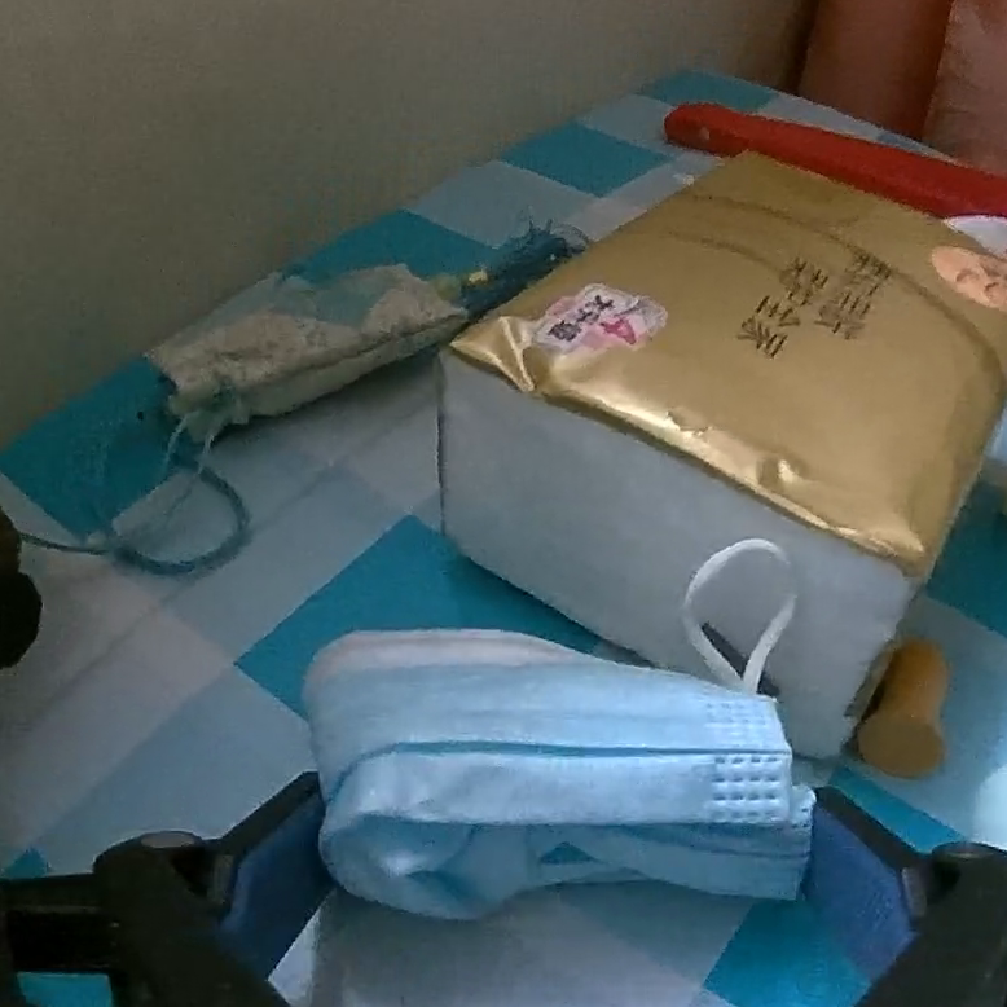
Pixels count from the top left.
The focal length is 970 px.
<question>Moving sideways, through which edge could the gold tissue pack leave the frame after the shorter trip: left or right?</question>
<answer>right</answer>
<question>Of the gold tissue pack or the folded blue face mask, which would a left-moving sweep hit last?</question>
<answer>the folded blue face mask</answer>
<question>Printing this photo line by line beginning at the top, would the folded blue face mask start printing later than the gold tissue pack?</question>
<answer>yes</answer>
